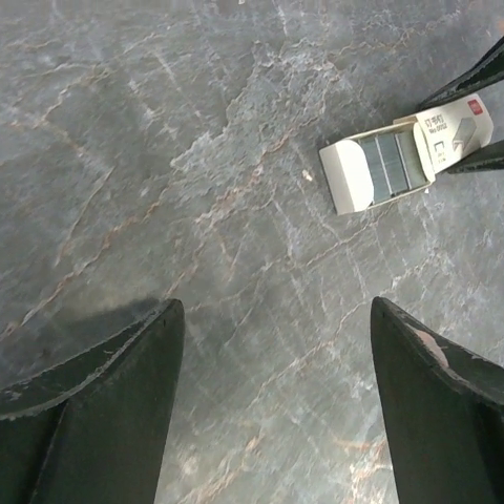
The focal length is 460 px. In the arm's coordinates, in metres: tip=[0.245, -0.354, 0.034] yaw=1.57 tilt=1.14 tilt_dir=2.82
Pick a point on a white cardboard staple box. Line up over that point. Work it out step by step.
White cardboard staple box: at (383, 163)
Where the gripper would land: (239, 311)
Gap right in the picture ≈ 0.062 m
Gap up in the picture ≈ 0.065 m
Picture right, in the arm's axes = (cos(yaw), sin(yaw)) = (cos(1.57), sin(1.57)) = (0.001, 1.000)
Picture up, in the arm's axes = (-sin(yaw), cos(yaw)) = (-1.000, 0.001)
Move = gap right × picture right + gap up × picture up = 0.062 × (0.001, 1.000) + 0.065 × (-1.000, 0.001) = (-0.065, 0.062) m
New position = tip + move = (0.245, -0.354) + (-0.065, 0.062) = (0.180, -0.292) m
Distance to move = √((-0.065)² + 0.062²) = 0.090 m
Lined up already (within 0.02 m)? 0.090 ≥ 0.02, so no
